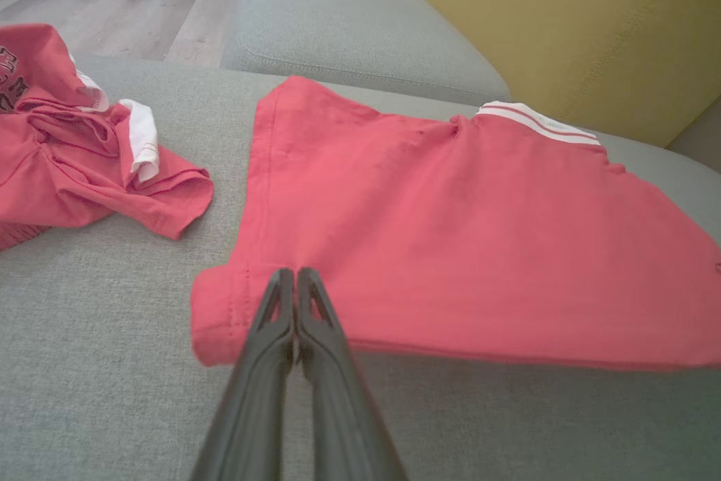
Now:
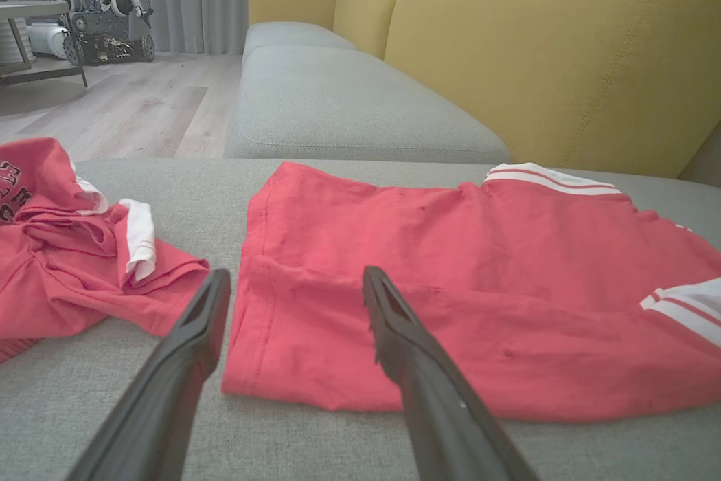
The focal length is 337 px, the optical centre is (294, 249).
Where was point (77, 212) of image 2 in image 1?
[78, 108]
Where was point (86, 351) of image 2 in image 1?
[92, 243]
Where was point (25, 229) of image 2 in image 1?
[29, 119]
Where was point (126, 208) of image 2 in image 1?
[127, 109]
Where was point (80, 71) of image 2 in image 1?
out of view
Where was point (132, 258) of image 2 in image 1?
[137, 158]
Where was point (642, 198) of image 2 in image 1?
[622, 158]
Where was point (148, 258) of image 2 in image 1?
[153, 160]
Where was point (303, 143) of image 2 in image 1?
[306, 62]
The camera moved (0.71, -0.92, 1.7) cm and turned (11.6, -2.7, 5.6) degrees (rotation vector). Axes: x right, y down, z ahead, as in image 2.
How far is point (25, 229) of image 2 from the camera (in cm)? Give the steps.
In image 1: (29, 119)
Lens distortion: too large to triangulate
Estimated depth ≈ 20.3 cm
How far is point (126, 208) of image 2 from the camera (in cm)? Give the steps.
In image 1: (127, 109)
Lens distortion: small
Corrected for the turn = (127, 109) rotated by (-11.6, 2.7, -5.6) degrees = (146, 200)
Shift in x = 146 - 126 = 20 px
Pixels from centre = 146 - 294 = -148 px
Depth = (focal length · move right - pixels from centre · move ahead) / shift = (337 · 0.71 - (-148) · 1.7) / 20 = (239.27 - (-251.6)) / 20 = 490.87 / 20 = 24.5 cm
